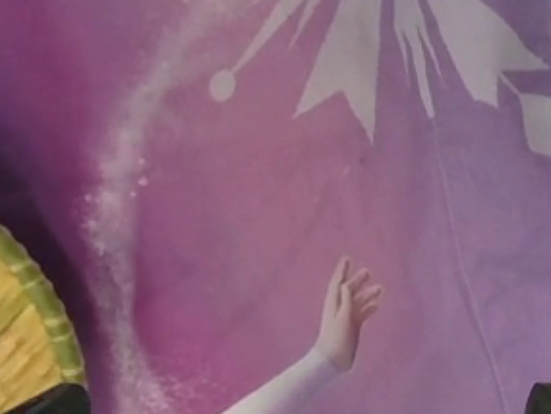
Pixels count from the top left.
Query: Kindly provide the distance between pixel 428,320 and pixel 171,26. In centimetres, please. Round it.
Result: 13 cm
Query: dist pixel 507,89 to pixel 229,95? In centimetres, please. Round it.
Result: 9 cm
Query: Please compare pixel 490,51 and pixel 428,320 and say which is nearer to the camera.
Result: pixel 490,51
Query: Do you think pixel 507,89 or pixel 229,95 is closer to the camera?
Result: pixel 507,89
